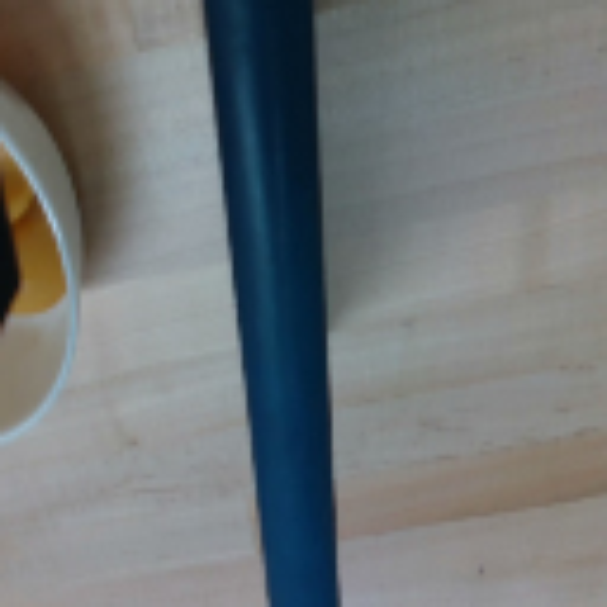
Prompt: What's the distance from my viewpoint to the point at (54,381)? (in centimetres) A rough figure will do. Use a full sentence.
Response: From the viewpoint of this photo, the point at (54,381) is 24 cm away.

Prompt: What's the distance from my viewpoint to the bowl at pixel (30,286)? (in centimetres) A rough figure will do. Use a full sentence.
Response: From the viewpoint of this photo, the bowl at pixel (30,286) is 24 cm away.

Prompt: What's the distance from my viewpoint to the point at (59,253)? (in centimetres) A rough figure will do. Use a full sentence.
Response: From the viewpoint of this photo, the point at (59,253) is 24 cm away.

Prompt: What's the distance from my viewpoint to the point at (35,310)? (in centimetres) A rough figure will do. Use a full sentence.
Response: From the viewpoint of this photo, the point at (35,310) is 24 cm away.

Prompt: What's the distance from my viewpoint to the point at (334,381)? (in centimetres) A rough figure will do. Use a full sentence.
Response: From the viewpoint of this photo, the point at (334,381) is 30 cm away.

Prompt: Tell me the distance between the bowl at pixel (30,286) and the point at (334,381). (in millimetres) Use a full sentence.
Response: The direct distance between the bowl at pixel (30,286) and the point at (334,381) works out to 142 mm.

